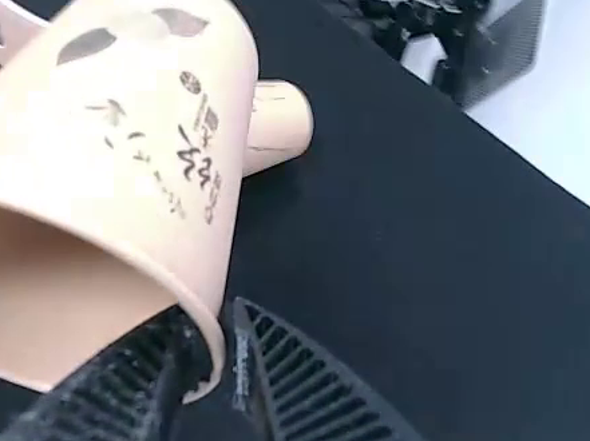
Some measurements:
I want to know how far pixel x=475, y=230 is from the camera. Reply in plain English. 46.7 centimetres, roughly.
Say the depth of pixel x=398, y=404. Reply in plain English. Approximately 39.6 centimetres.
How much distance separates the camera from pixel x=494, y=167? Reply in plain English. Approximately 49.6 centimetres.
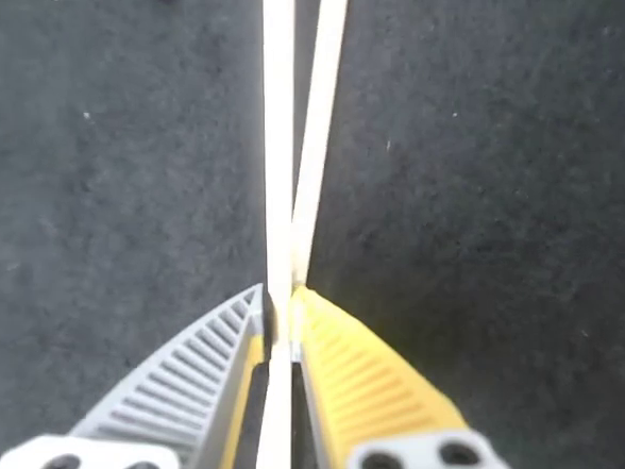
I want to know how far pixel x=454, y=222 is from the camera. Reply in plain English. 12.1 centimetres, roughly.
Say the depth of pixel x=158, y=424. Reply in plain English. Approximately 8.2 centimetres.
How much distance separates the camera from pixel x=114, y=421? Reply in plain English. Approximately 8.3 centimetres.
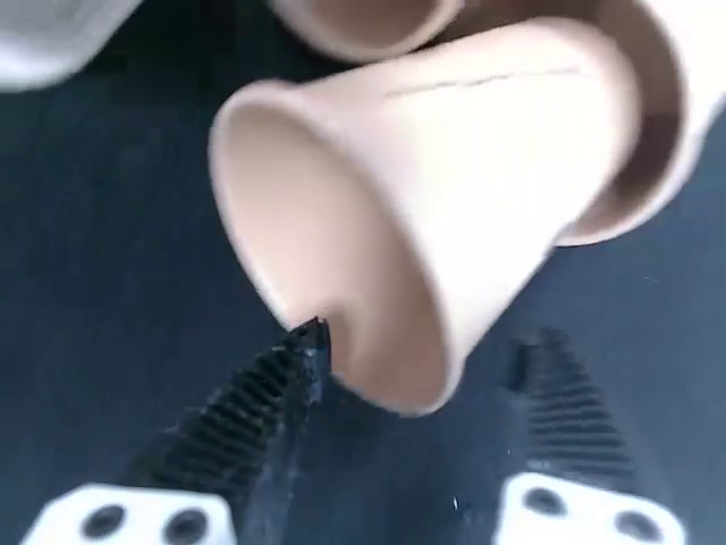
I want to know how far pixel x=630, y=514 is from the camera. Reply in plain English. 7.6 centimetres, roughly.
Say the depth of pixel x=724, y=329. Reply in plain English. Approximately 26.1 centimetres.
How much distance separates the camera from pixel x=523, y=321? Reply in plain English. Approximately 19.4 centimetres.
